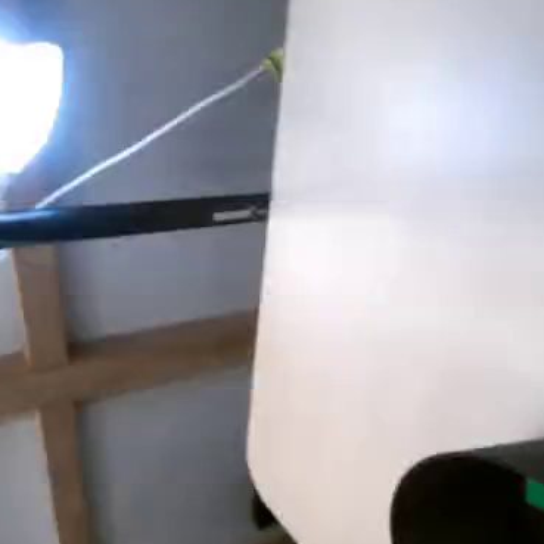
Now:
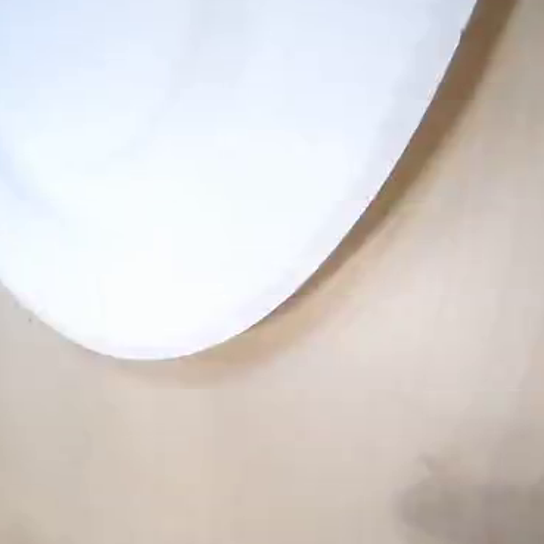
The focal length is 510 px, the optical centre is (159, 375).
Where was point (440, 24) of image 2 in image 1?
out of view
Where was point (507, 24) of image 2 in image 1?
out of view
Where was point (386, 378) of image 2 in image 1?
out of view
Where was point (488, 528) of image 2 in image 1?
out of view
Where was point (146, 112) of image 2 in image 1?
out of view
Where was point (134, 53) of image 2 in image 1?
out of view
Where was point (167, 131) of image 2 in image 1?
out of view
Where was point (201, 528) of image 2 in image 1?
out of view
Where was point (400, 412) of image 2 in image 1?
out of view
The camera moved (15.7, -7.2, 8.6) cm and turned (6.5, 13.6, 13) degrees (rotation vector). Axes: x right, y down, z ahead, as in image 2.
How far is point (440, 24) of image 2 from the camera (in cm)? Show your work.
In image 1: out of view, so can't triangulate
Depth: about 7.1 cm
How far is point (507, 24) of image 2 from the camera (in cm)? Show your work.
In image 1: out of view, so can't triangulate
Depth: about 7.3 cm
